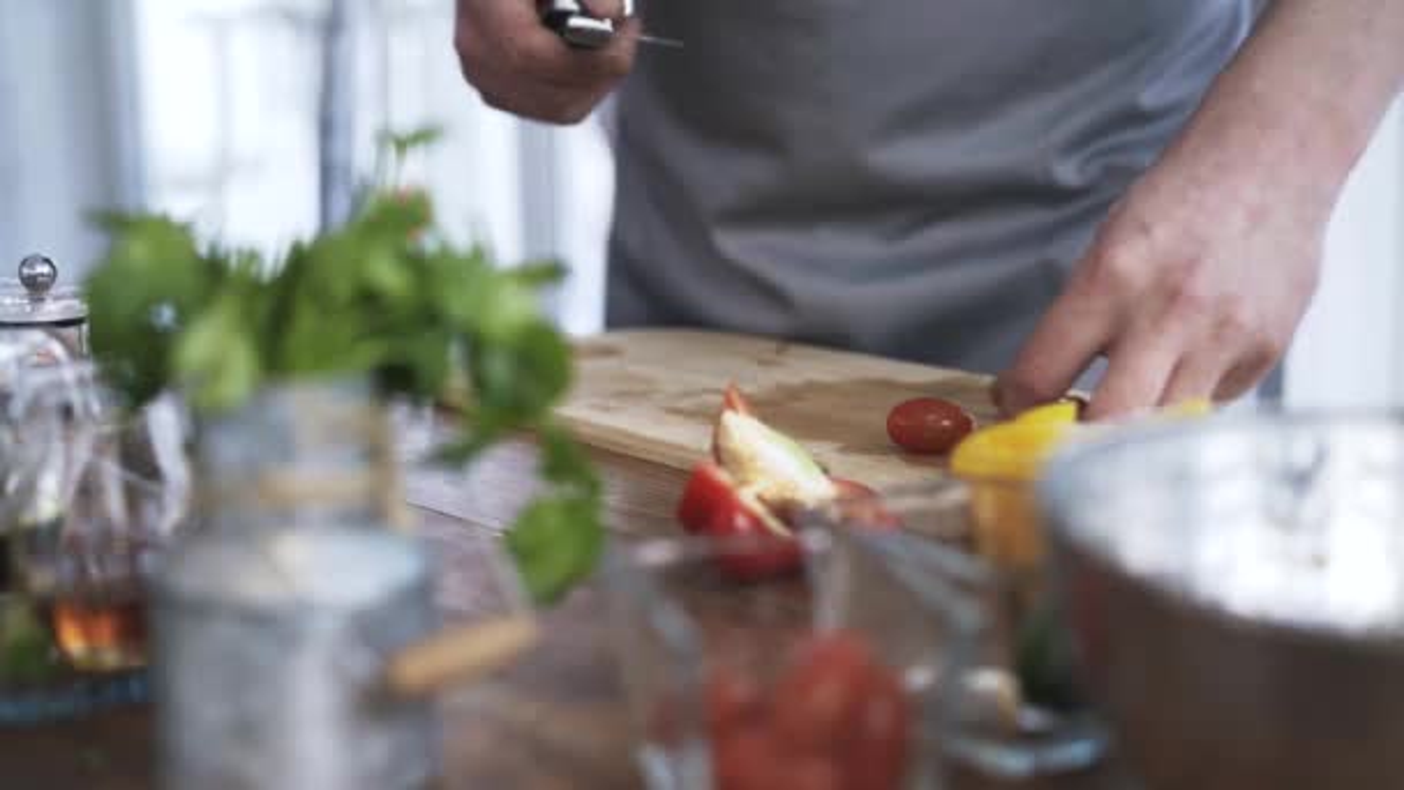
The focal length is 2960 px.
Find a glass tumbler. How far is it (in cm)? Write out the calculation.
Position in the image: (1019, 631)
Opposite edges: (945, 481), (1054, 772)
Apparent size = sqrt((1054 - 945)^2 + (772 - 481)^2) = 311 px
Physical size: about 8.8 cm
Distance from the camera = focal length * physical size / apparent size = 2960 * 8.8 / 311 = 83.8 cm
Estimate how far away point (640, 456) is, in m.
1.262
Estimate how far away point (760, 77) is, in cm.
150.5
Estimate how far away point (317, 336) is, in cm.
80.4
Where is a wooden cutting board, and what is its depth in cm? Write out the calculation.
Position in the image: (777, 382)
Opposite edges: (578, 386), (994, 414)
Apparent size = sqrt((994 - 578)^2 + (414 - 386)^2) = 417 px
Physical size: about 19.4 cm
Distance from the camera = focal length * physical size / apparent size = 2960 * 19.4 / 417 = 137.7 cm
